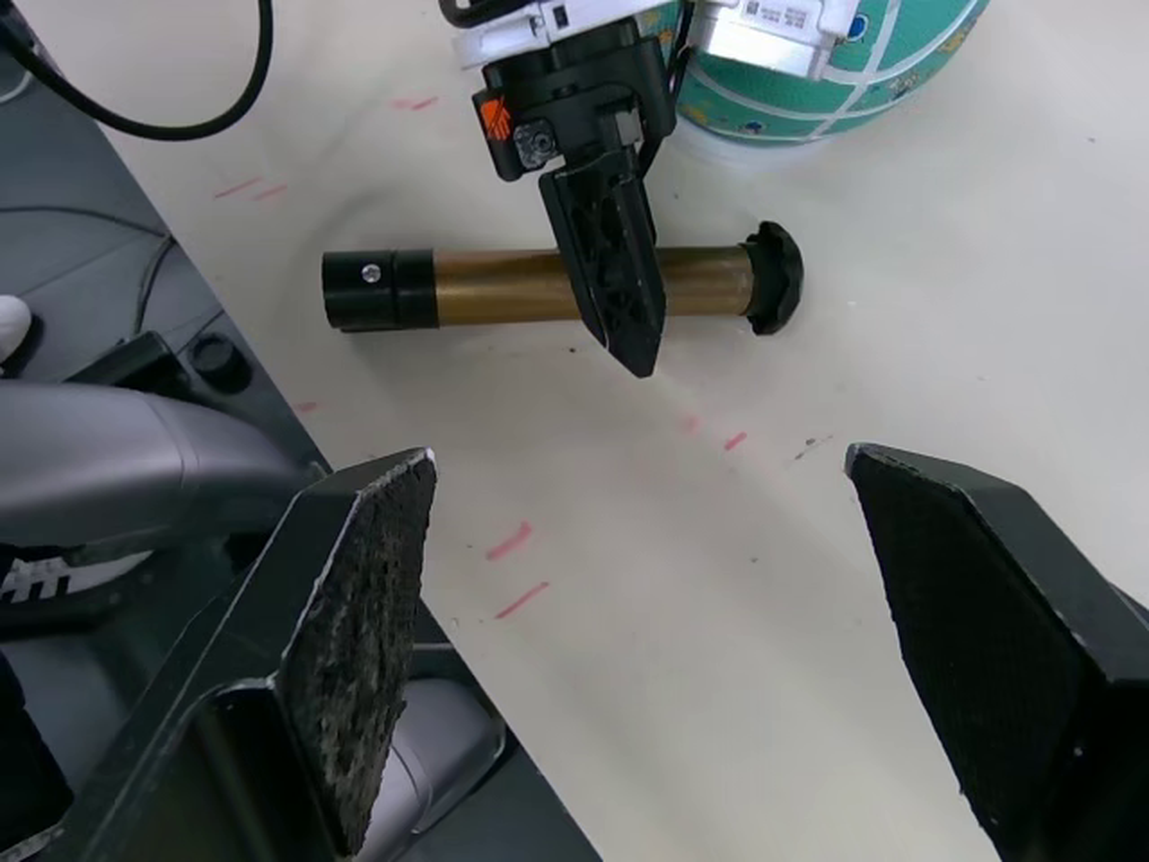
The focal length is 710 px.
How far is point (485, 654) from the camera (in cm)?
24.7
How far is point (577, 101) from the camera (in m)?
0.211
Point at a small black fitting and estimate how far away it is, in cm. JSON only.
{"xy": [776, 255], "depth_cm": 28.5}
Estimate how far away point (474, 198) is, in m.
0.323
